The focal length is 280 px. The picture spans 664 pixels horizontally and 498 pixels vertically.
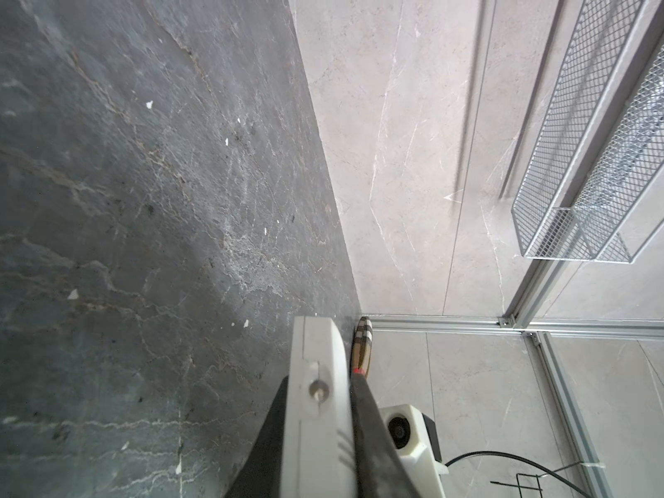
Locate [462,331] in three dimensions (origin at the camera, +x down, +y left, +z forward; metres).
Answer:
(0.223, -0.380, 0.831)

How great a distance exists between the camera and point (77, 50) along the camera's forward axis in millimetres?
91

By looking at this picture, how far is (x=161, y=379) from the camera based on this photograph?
0.125 m

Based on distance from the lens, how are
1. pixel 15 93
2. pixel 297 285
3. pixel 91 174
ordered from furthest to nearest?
1. pixel 297 285
2. pixel 91 174
3. pixel 15 93

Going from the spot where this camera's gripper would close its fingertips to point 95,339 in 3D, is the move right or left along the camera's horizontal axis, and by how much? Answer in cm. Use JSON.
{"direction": "left", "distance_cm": 8.0}

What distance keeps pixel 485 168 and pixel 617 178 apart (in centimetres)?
17.1

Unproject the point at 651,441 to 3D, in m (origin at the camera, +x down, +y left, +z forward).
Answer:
(0.380, -0.676, 0.626)

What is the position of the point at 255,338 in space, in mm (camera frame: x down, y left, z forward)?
(61, 56, 207)

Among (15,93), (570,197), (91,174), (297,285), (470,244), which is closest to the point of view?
(15,93)

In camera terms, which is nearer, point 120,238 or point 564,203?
point 120,238

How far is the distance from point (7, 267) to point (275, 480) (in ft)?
0.292

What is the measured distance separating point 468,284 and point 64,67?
0.761 m

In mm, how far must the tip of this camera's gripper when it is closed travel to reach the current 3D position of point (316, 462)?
32

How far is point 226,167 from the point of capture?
0.175m

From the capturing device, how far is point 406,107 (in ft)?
1.298

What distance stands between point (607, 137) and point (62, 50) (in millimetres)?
574

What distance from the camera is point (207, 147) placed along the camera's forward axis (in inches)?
6.18

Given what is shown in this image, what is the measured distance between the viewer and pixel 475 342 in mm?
812

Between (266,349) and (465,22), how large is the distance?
1.287ft

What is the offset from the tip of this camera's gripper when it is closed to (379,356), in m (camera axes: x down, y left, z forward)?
(0.248, -0.142, 0.742)

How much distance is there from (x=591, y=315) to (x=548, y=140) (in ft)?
2.007

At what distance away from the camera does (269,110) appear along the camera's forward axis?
9.44 inches

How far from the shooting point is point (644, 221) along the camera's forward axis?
49.1 centimetres

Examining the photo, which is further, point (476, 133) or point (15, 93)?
point (476, 133)

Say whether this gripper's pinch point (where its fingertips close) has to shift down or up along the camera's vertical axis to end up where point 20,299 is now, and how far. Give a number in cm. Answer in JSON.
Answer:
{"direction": "up", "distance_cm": 3.3}

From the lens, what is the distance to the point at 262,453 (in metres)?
0.070

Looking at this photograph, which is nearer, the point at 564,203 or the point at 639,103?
the point at 639,103
